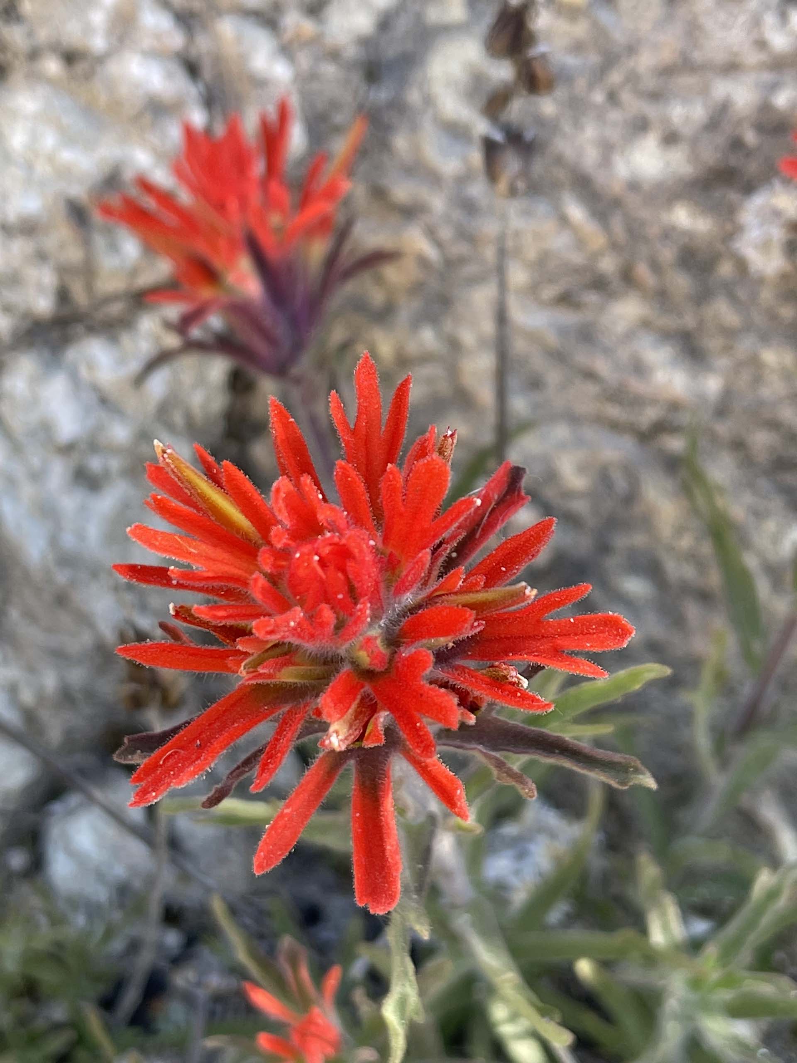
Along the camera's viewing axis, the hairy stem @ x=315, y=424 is 211 millimeters out.
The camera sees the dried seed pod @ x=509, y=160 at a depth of 190 millimeters.
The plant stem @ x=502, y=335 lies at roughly 205 millimeters from the camera.
